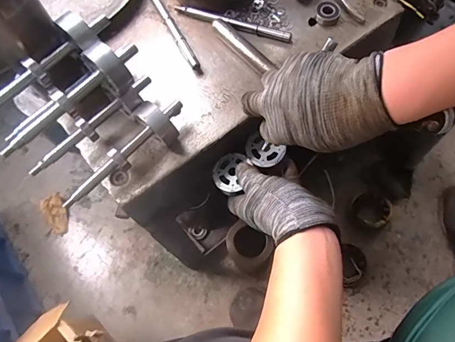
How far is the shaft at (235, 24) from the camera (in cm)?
51.6
